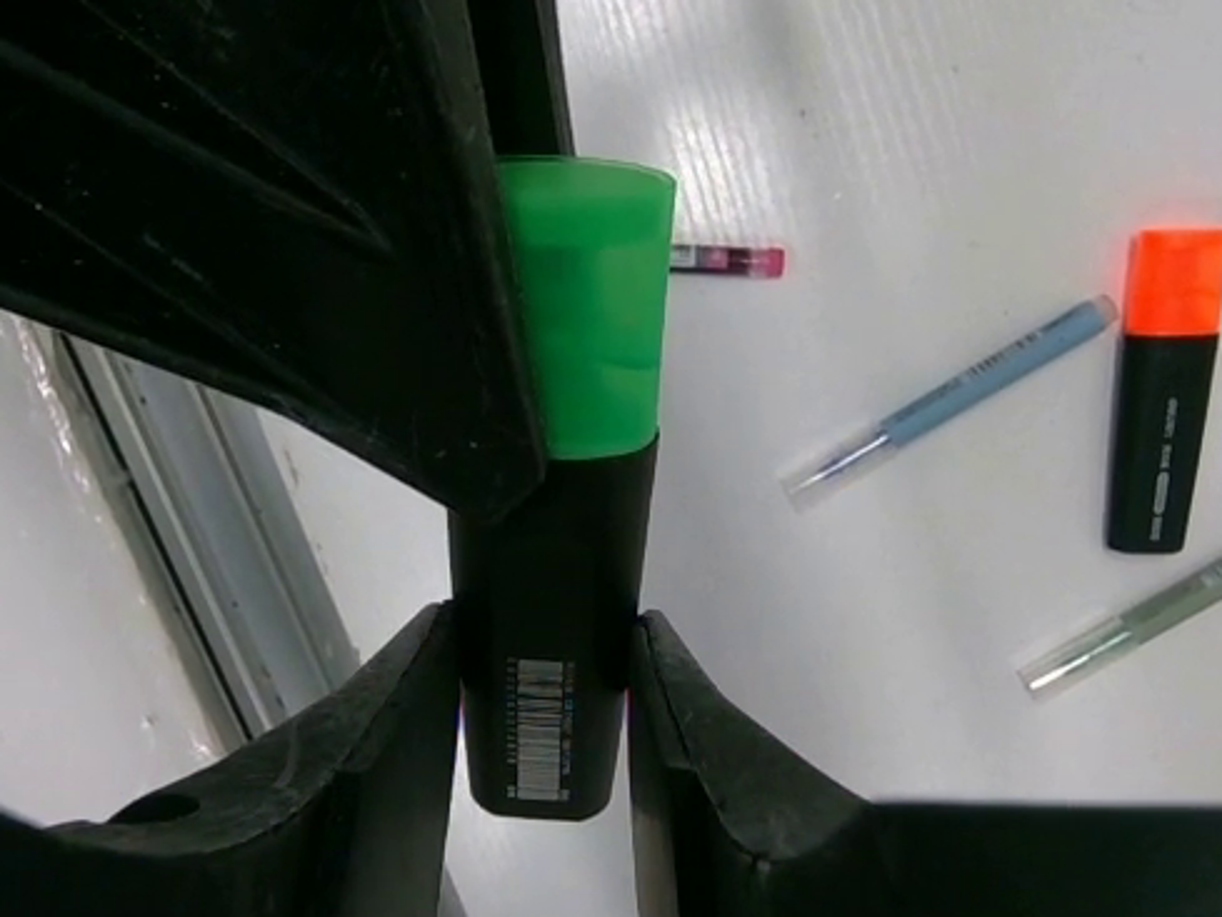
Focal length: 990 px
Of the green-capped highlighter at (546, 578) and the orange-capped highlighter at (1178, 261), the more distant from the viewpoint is the orange-capped highlighter.
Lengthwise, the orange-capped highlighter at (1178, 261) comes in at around 0.10 m.
